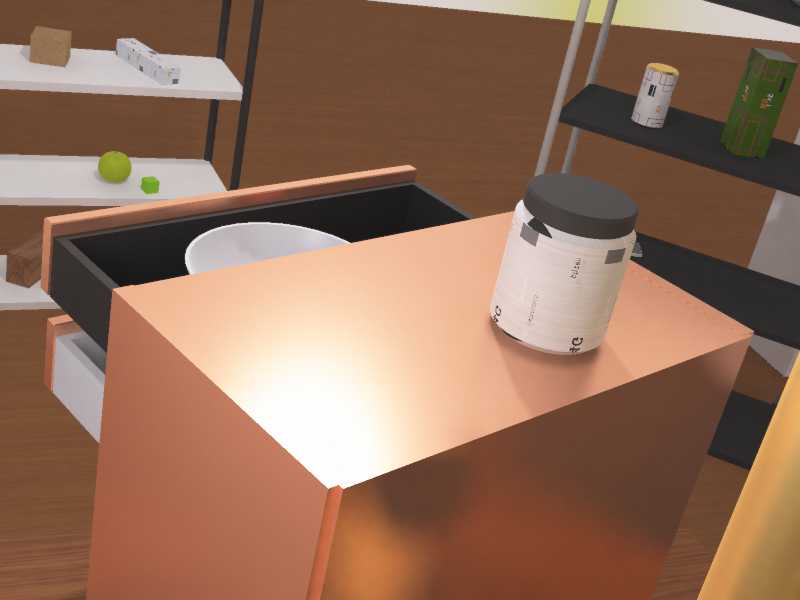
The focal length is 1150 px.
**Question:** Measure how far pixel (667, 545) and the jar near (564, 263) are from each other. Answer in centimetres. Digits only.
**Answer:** 34

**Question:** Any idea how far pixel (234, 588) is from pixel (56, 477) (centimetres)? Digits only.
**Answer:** 142

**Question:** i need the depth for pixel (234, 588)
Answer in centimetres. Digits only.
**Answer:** 71

